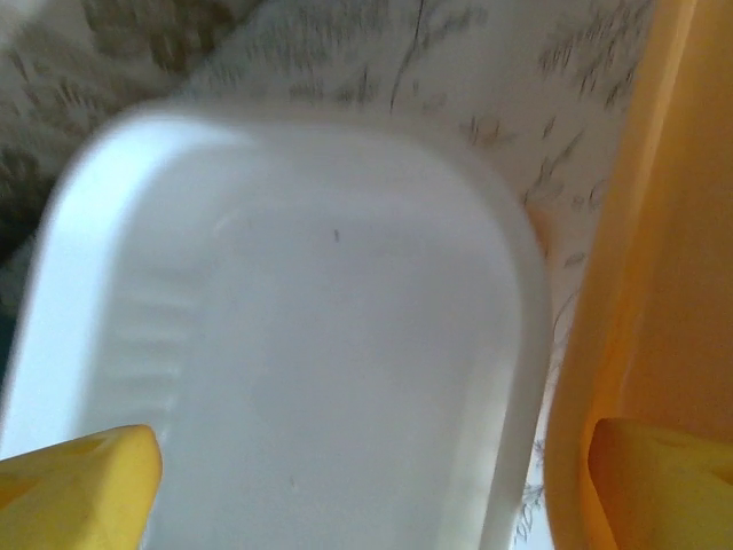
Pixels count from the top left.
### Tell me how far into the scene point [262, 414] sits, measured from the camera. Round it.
7 inches

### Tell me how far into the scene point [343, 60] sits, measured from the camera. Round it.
7 inches

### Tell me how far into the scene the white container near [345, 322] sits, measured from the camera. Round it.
7 inches

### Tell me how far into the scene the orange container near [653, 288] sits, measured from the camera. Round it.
5 inches

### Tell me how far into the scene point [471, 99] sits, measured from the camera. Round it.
6 inches

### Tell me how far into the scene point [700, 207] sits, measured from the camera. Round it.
5 inches

